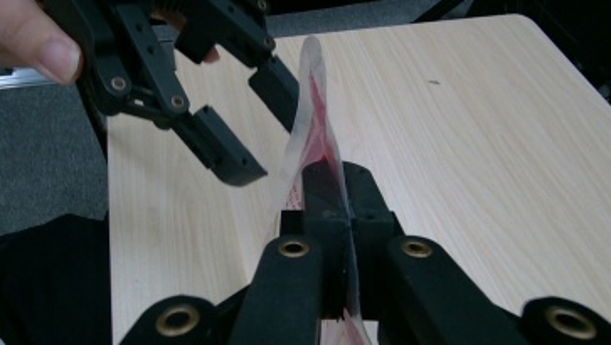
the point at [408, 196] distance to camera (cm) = 36.6
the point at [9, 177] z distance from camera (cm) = 98.3
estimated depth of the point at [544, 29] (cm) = 137.7
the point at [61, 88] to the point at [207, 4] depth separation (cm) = 97.5
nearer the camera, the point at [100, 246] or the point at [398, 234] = point at [398, 234]
